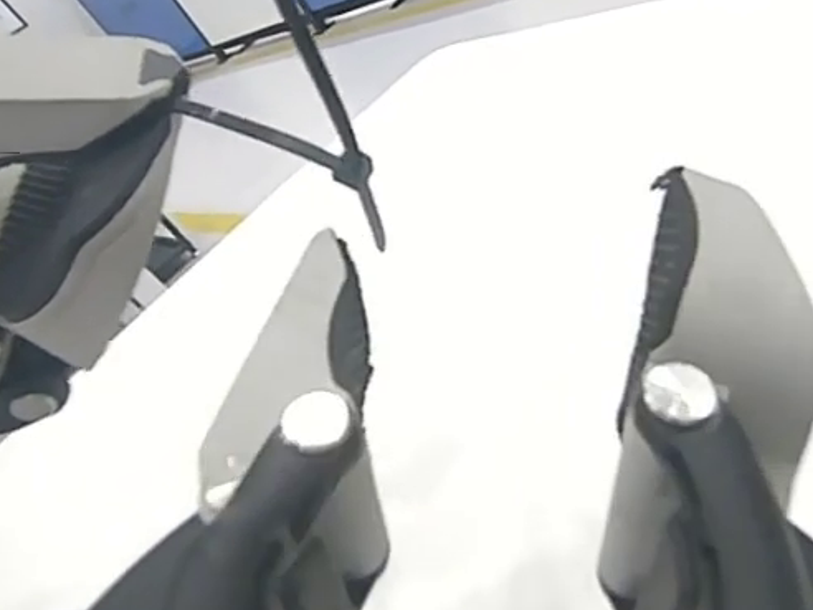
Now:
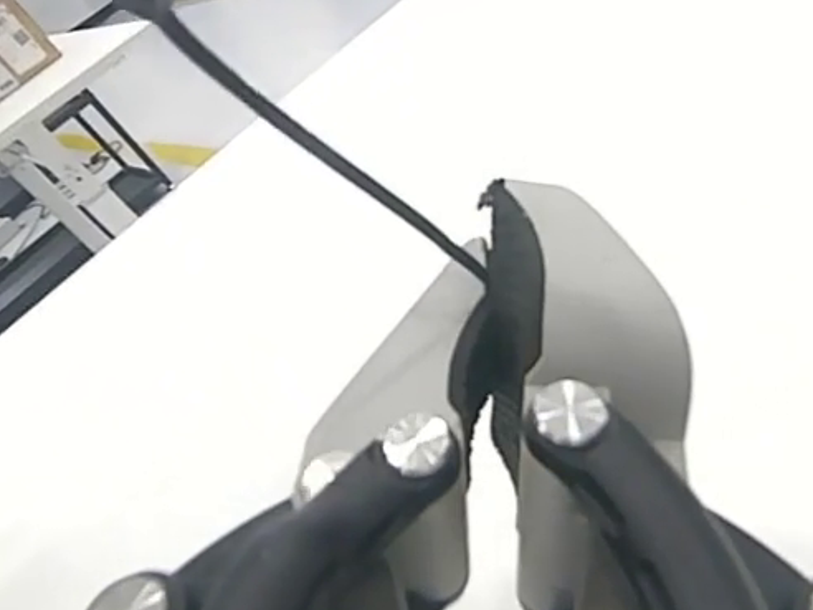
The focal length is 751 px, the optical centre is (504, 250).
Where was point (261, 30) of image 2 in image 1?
[280, 99]
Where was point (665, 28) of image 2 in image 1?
[656, 88]
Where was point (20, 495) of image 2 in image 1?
[65, 556]
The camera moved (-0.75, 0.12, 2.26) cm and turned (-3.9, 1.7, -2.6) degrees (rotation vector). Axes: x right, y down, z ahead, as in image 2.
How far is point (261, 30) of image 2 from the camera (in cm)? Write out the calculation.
Match in image 1: (280, 99)
Lens distortion: small
Without the rotation = (280, 99) rotated by (3.9, -1.7, 2.6) degrees = (260, 32)
Shift in y = 32 - 30 = 2 px, too small to triangulate
Depth by eye ≈ 334.9 cm
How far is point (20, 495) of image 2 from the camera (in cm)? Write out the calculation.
Match in image 1: (65, 556)
Lens distortion: too large to triangulate
Depth by eye ≈ 36.2 cm
